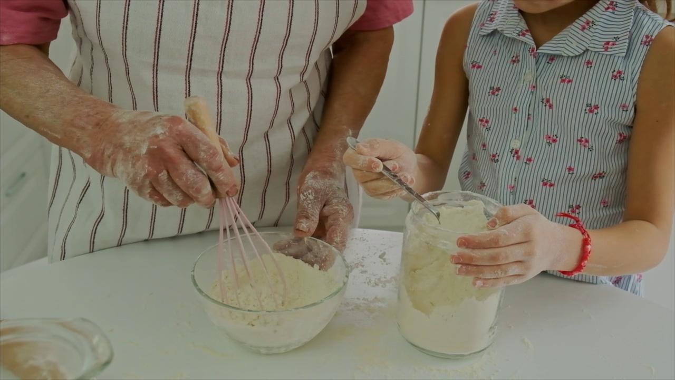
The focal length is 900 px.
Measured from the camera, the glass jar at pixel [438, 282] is 102.1 cm away.
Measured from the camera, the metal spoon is 108.4 cm away.
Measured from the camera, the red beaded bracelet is 110.5 cm away.
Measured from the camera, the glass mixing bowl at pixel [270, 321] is 100.8 cm away.
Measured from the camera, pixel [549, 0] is 117.9 cm away.
